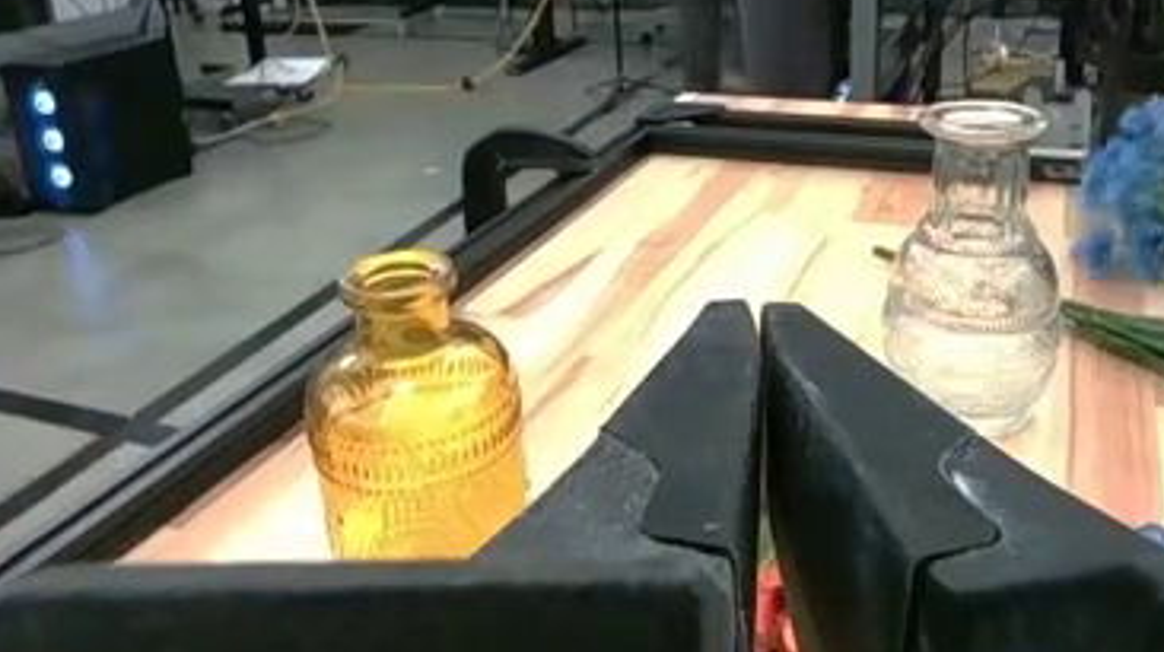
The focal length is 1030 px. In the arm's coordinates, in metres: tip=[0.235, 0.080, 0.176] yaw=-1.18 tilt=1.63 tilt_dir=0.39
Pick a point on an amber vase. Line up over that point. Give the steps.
Amber vase: at (421, 427)
Going straight down, the gripper lands: below the image
Error right in the image ≈ -0.082 m
Error up in the image ≈ 0.160 m
Image right, in the arm's axes = (cos(yaw), sin(yaw)) = (cos(-1.18), sin(-1.18)) = (0.381, -0.925)
Image up, in the arm's axes = (-sin(yaw), cos(yaw)) = (0.925, 0.381)
Move = error right × image right + error up × image up = -0.082 × (0.381, -0.925) + 0.160 × (0.925, 0.381) = (0.117, 0.137) m
Goal = tip + move = (0.235, 0.080) + (0.117, 0.137) = (0.352, 0.217) m
Length of the move = √(0.117² + 0.137²) = 0.180 m
Lined up before the move (within 0.02 m)? 0.180 ≥ 0.02, so no
